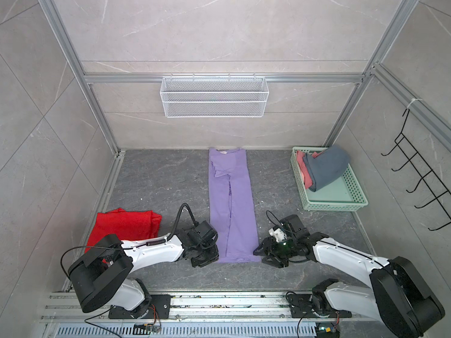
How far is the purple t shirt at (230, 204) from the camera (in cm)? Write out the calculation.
Endpoints: (209, 207), (252, 202)
True span: about 19.7 cm
Apparent span = sqrt((252 - 209)^2 + (207 - 202)^2) = 43 px
Focal length: about 220 px
Distance from the camera = focal length * true span / apparent span = 220 * 19.7 / 43 = 100.8 cm
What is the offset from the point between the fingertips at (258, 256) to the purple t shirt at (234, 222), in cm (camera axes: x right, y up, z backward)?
-8.3, 10.8, -9.7
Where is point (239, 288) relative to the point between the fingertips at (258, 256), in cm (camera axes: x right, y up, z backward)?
-7.8, -9.7, 4.7
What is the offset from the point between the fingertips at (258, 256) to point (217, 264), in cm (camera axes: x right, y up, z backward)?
-15.5, -2.9, -0.2
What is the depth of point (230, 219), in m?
0.949
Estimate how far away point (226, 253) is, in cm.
85.7
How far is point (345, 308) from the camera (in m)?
0.586
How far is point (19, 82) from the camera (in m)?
0.643
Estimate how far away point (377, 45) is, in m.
0.848
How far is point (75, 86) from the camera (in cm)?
90.8
